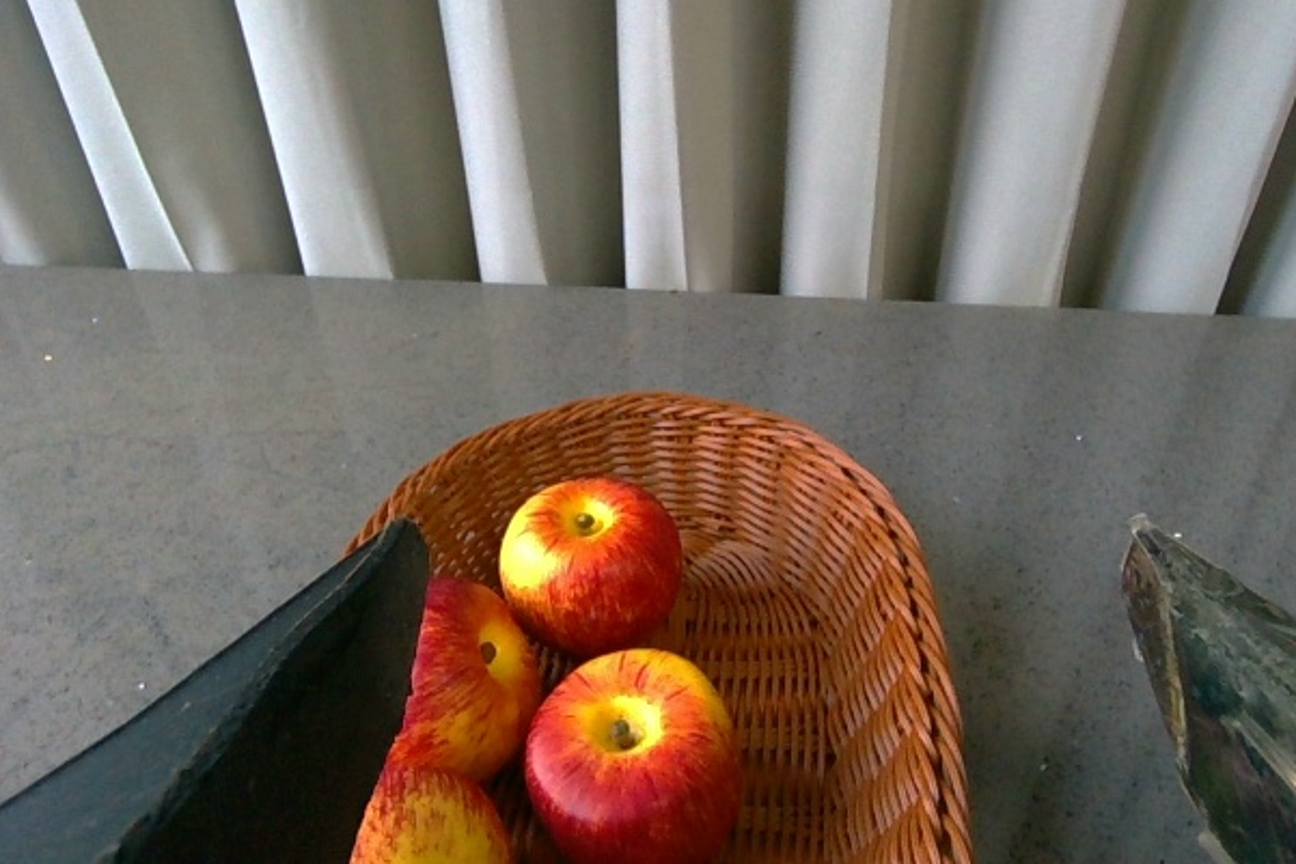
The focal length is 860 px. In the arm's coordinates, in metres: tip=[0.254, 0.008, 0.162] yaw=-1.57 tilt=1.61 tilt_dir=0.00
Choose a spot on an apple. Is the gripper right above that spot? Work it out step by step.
Apple: pixel (630, 765)
Spot straight below the gripper: below the image
Gap right in the image ≈ -0.022 m
Gap up in the image ≈ 0.091 m
Image right, in the arm's axes = (cos(yaw), sin(yaw)) = (cos(-1.57), sin(-1.57)) = (0.001, -1.000)
Image up, in the arm's axes = (-sin(yaw), cos(yaw)) = (1.000, 0.001)
Move = gap right · image right + gap up · image up = -0.022 · (0.001, -1.000) + 0.091 · (1.000, 0.001) = (0.091, 0.022) m
Goal = tip + move = (0.254, 0.008) + (0.091, 0.022) = (0.345, 0.030) m
Distance to move = √(0.091² + 0.022²) = 0.094 m
Lined up (within 0.02 m)? 0.094 ≥ 0.02, so no
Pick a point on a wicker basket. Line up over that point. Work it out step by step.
Wicker basket: pixel (807, 615)
Spot straight below the gripper: below the image
Gap right in the image ≈ 0.051 m
Gap up in the image ≈ 0.208 m
Image right, in the arm's axes = (cos(yaw), sin(yaw)) = (cos(-1.57), sin(-1.57)) = (0.001, -1.000)
Image up, in the arm's axes = (-sin(yaw), cos(yaw)) = (1.000, 0.001)
Move = gap right · image right + gap up · image up = 0.051 · (0.001, -1.000) + 0.208 · (1.000, 0.001) = (0.208, -0.051) m
Goal = tip + move = (0.254, 0.008) + (0.208, -0.051) = (0.462, -0.043) m
Distance to move = √(0.208² + (-0.051)²) = 0.214 m
Lined up already (within 0.02 m)? 0.214 ≥ 0.02, so no
